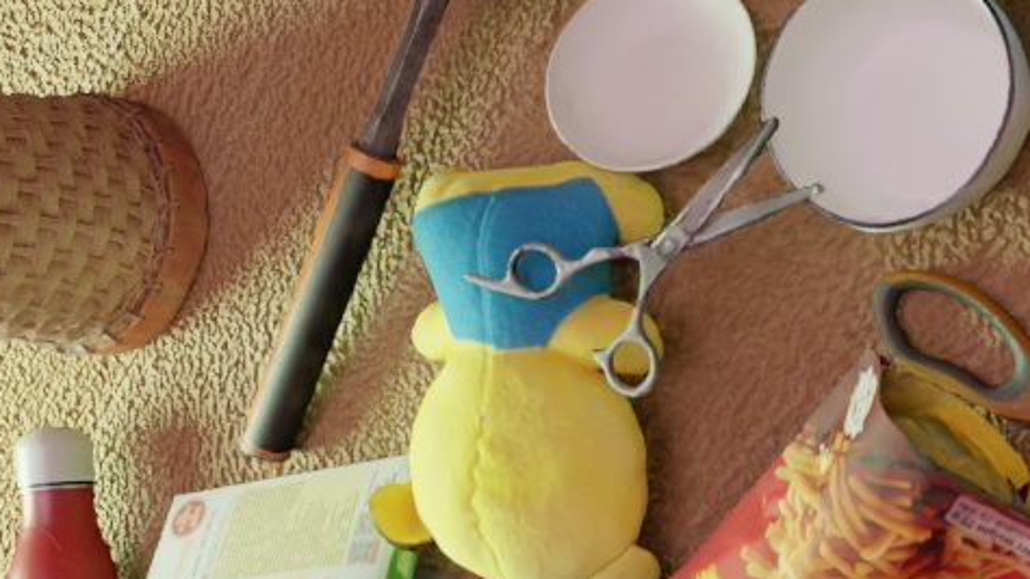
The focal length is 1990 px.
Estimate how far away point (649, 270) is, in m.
0.87
